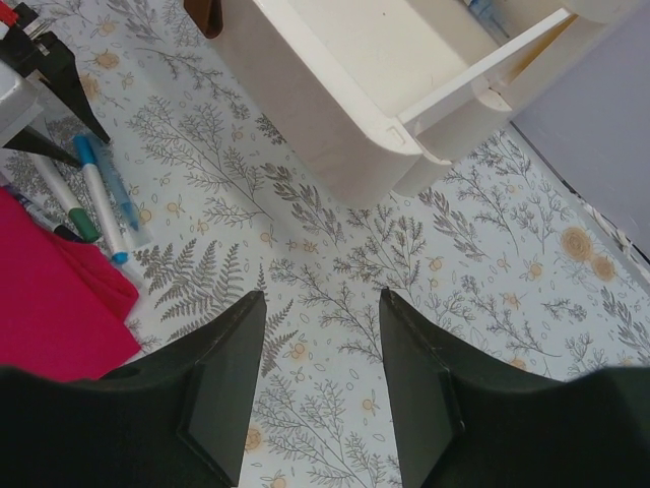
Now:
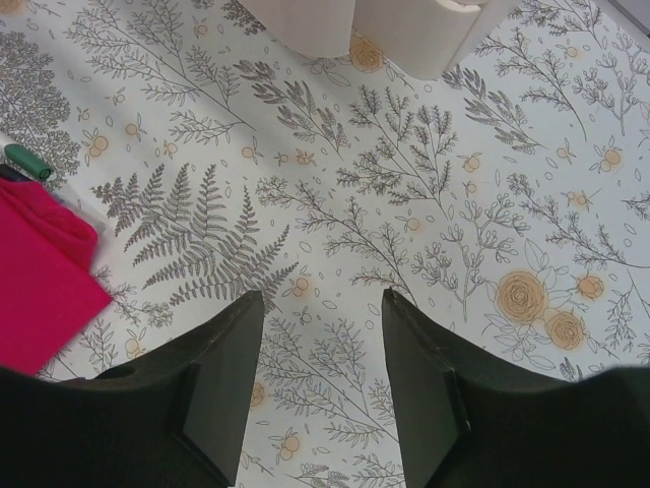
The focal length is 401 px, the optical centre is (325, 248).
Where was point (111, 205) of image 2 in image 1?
[147, 268]
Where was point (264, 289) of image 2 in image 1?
[268, 349]
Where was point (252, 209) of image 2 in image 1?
[264, 284]
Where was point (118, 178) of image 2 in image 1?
[156, 246]
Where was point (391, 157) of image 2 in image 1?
[376, 253]
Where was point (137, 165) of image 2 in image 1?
[174, 237]
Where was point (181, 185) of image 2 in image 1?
[208, 257]
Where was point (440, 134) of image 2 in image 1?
[413, 239]
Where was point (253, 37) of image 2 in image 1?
[278, 146]
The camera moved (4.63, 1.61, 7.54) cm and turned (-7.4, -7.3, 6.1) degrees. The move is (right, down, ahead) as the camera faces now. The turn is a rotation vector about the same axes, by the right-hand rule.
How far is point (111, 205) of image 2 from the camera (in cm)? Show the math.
Match in image 1: (147, 268)
Lens distortion: small
Without the rotation = (147, 268) rotated by (7.4, 7.3, -6.1) degrees = (206, 232)
Shift in x = 206 - 111 = 95 px
Pixels from centre = 206 - 325 = -119 px
Depth = (focal length * move right - pixels from centre * move ahead) / shift = (401 * 4.63 - (-119) * 7.54) / 95 = (1856.63 - (-897.26)) / 95 = 2753.89 / 95 = 29.0 cm
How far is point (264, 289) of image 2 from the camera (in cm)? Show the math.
Match in image 1: (268, 349)
Lens distortion: small
Without the rotation = (268, 349) rotated by (7.4, 7.3, -6.1) degrees = (328, 297)
Shift in x = 328 - 264 = 64 px
Pixels from centre = 328 - 325 = 3 px
Depth = (focal length * move right - pixels from centre * move ahead) / shift = (401 * 4.63 - 3 * 7.54) / 64 = (1856.63 - 22.62) / 64 = 1834.01 / 64 = 28.7 cm
